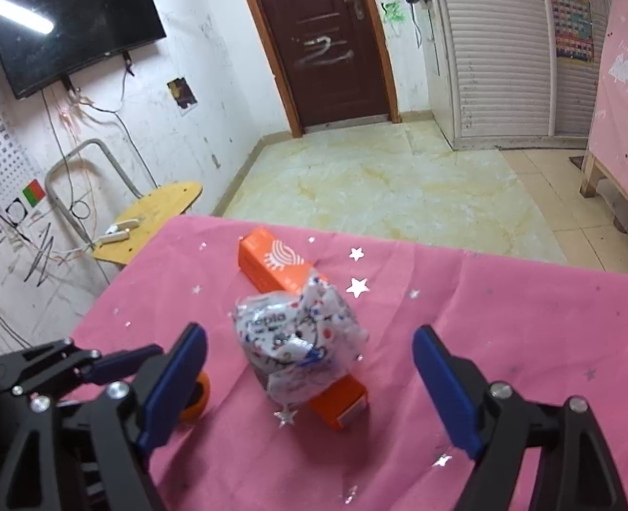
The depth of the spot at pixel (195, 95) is 157 centimeters.
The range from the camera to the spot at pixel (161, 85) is 127 centimeters.
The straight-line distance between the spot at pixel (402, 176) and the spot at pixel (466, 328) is 162 centimeters.
